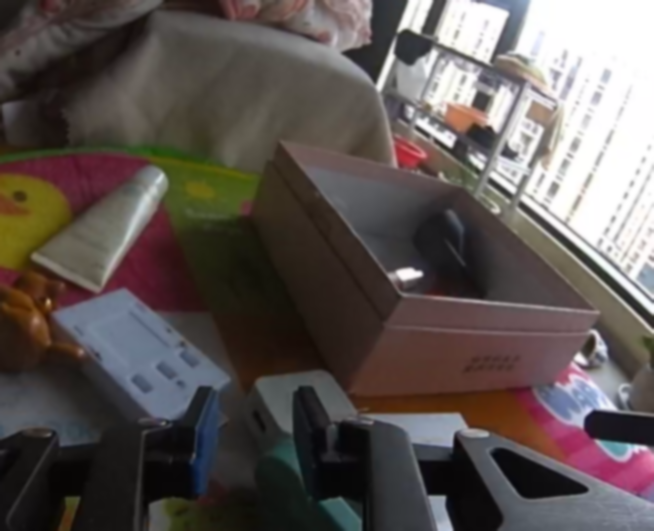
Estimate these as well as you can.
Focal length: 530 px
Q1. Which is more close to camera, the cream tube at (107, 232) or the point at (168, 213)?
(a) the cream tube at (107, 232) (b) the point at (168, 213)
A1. a

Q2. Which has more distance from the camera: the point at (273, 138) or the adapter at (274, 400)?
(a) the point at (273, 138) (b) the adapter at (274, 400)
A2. a

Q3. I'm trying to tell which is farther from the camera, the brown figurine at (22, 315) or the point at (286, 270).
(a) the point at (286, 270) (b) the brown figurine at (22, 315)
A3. a

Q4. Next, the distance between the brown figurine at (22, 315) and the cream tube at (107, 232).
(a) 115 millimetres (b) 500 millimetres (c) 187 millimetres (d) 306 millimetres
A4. a

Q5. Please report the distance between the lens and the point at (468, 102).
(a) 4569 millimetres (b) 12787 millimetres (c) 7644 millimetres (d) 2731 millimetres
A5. d

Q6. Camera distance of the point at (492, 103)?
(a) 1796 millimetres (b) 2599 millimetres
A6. b

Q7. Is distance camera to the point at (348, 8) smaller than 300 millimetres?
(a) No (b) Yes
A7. a

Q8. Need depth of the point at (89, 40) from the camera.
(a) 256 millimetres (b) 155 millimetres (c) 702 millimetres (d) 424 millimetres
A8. d

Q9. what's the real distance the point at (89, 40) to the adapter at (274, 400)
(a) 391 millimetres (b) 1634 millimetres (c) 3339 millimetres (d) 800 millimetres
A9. a

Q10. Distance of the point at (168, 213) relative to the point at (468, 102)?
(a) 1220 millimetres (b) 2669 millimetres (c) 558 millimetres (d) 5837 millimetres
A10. b

